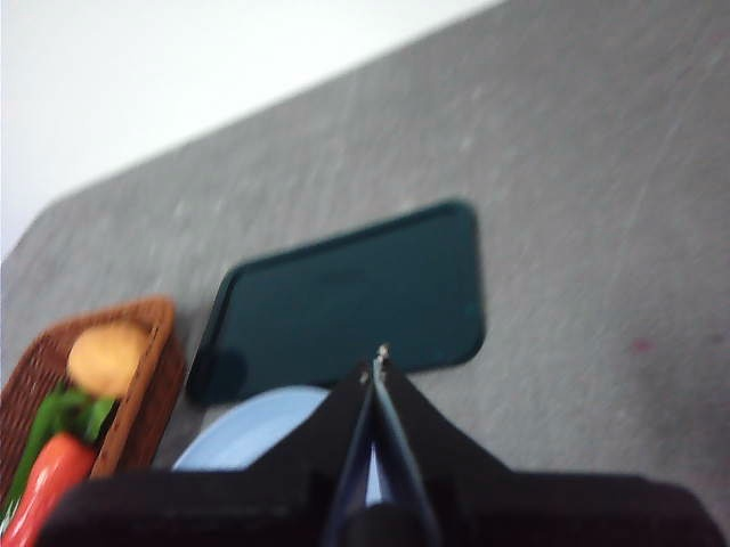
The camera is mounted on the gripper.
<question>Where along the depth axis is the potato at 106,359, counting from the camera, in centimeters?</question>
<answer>42.6 cm</answer>
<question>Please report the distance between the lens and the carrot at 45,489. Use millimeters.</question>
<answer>389 mm</answer>
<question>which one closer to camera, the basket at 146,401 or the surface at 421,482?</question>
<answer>the surface at 421,482</answer>
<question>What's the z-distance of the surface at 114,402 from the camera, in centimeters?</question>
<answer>44.7 cm</answer>
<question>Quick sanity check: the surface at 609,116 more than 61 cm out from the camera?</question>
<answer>no</answer>
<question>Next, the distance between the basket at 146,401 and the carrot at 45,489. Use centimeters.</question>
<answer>9.5 cm</answer>
